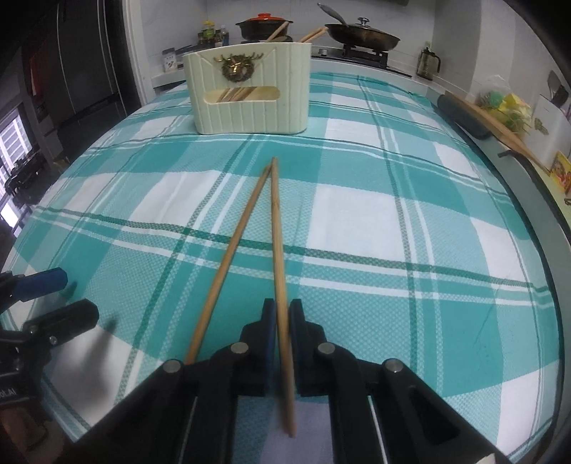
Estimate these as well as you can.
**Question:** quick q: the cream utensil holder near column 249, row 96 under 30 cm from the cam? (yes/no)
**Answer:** yes

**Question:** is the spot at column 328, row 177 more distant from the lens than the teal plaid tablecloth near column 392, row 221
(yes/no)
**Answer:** yes

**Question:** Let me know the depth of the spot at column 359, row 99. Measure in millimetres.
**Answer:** 380 mm

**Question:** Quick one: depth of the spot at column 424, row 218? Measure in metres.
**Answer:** 0.171 m

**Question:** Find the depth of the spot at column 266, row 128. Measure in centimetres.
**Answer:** 25.2 cm

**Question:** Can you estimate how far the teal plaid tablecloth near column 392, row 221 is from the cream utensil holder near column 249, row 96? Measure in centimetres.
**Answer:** 21.4 cm

